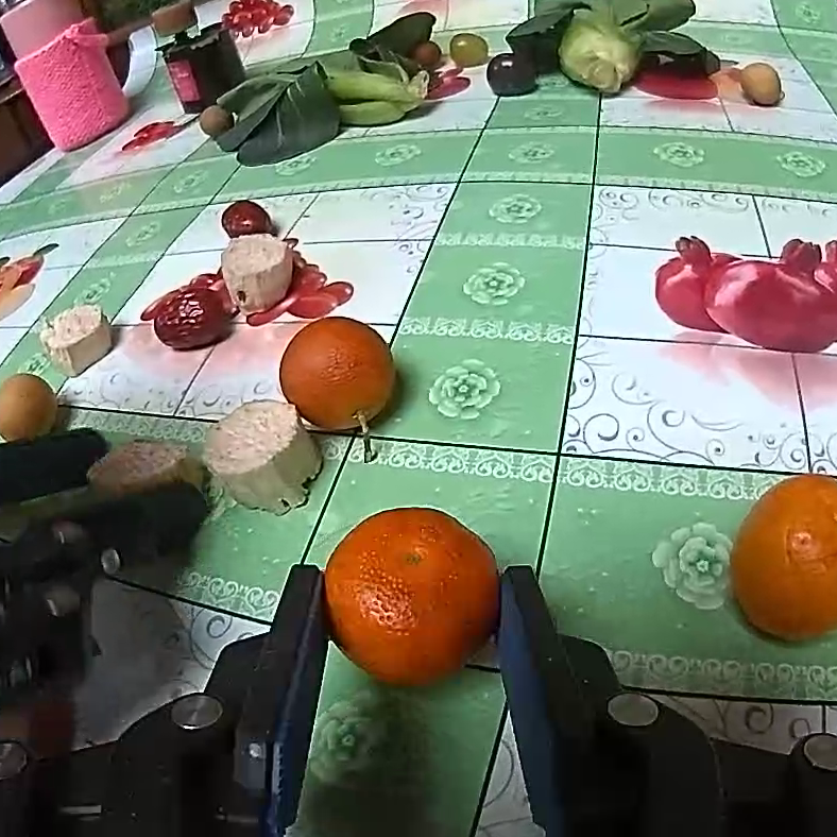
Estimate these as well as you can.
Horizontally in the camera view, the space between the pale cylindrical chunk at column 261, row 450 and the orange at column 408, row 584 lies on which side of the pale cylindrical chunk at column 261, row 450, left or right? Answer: right
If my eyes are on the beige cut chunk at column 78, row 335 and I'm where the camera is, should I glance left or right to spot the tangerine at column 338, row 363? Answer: right
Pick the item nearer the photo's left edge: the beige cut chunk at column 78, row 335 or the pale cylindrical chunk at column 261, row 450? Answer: the beige cut chunk
